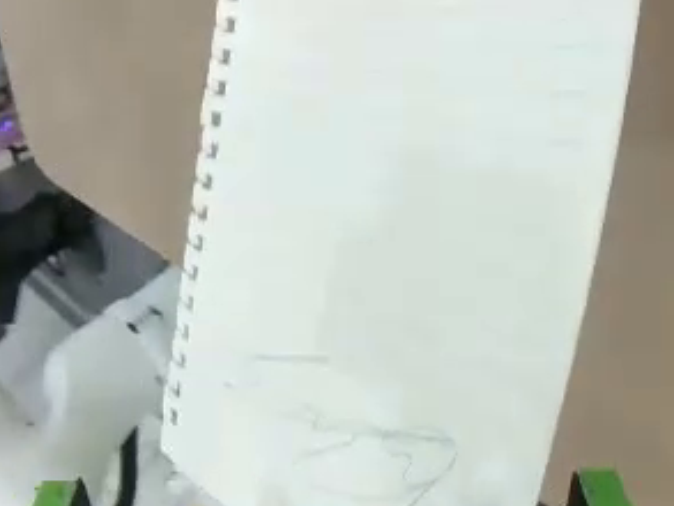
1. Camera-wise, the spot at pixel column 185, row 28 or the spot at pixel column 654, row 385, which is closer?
the spot at pixel column 654, row 385
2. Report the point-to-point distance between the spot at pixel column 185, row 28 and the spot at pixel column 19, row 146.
roughly 2.4 metres
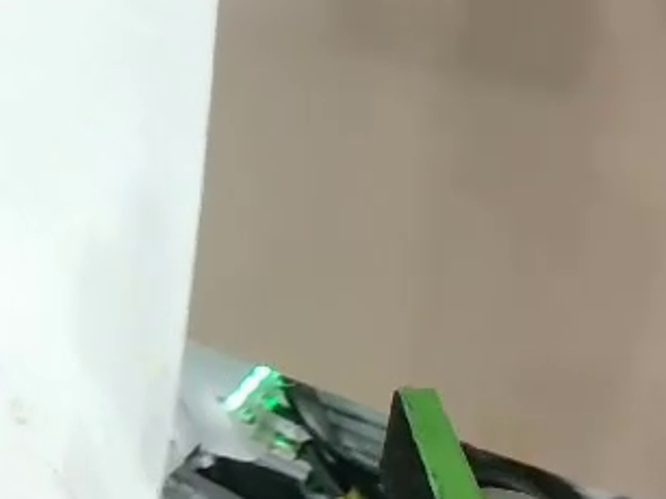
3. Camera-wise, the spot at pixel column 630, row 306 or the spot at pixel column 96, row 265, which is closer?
the spot at pixel column 96, row 265
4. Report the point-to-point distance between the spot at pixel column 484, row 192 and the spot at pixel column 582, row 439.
roughly 0.2 metres
